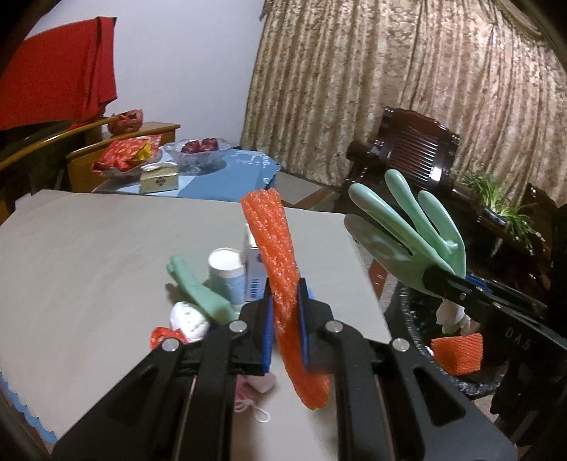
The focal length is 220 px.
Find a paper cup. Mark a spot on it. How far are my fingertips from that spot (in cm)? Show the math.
Where the fingertips would meet: at (285, 290), depth ≈ 13.1 cm
Paper cup: at (227, 271), depth ≈ 26.4 cm
Forward = object depth - fingertip depth = 26.4 - 13.1 = 13.3 cm
Right of the fingertips ≈ -7.3 cm
Down from the fingertips ≈ 1.3 cm
Distance = √(forward² + right² + down²) = √(13.3² + (-7.3)² + 1.3²) = 15.2 cm
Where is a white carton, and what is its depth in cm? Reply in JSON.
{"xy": [257, 276], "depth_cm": 28.8}
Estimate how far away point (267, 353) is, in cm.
7.1
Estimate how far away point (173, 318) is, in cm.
22.5
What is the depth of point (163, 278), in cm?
31.6
